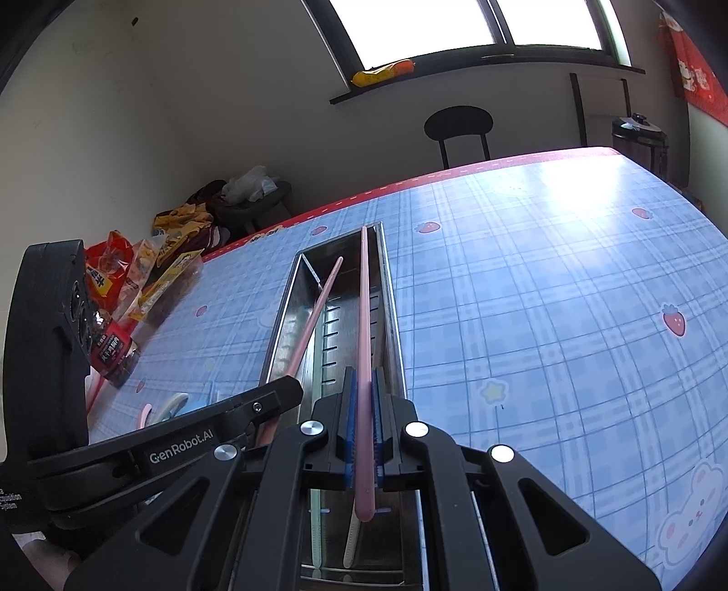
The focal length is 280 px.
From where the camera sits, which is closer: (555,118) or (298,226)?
(298,226)

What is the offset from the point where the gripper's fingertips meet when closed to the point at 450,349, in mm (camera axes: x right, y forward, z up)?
(60, 56, 4)

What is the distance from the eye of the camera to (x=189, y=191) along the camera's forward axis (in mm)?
1081

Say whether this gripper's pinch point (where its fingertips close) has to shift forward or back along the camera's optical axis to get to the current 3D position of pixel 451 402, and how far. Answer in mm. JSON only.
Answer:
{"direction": "forward", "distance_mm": 28}

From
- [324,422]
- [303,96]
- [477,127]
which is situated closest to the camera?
[324,422]

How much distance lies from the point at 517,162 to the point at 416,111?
2.472 ft

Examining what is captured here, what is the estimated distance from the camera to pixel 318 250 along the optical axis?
284 mm

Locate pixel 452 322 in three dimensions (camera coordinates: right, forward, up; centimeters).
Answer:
(6.7, 20.1, -1.5)

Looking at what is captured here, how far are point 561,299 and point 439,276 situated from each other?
10.9 centimetres

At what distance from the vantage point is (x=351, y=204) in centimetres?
45.0

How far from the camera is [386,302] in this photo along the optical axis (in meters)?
0.182

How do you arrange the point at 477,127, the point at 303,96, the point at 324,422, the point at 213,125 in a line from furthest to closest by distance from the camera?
the point at 213,125
the point at 303,96
the point at 477,127
the point at 324,422

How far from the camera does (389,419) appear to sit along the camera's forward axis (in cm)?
8.6

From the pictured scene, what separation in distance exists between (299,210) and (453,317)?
3.897 ft

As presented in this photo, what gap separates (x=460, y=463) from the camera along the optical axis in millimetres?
63

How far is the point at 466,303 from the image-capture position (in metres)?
0.209

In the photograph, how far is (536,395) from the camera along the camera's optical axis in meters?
0.135

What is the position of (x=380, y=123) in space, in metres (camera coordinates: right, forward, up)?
(0.073, 0.951, 0.712)

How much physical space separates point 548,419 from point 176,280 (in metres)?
0.581

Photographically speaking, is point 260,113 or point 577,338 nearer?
point 577,338

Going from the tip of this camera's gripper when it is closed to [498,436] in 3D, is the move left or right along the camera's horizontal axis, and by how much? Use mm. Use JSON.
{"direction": "right", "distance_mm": 74}

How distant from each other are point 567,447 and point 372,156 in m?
1.164

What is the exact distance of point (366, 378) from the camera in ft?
0.385

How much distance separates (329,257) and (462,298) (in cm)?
14.3

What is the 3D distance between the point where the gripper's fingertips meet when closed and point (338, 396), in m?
0.032

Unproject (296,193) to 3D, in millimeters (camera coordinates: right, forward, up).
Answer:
(-298, 1192, 496)

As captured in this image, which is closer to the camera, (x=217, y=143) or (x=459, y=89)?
(x=459, y=89)
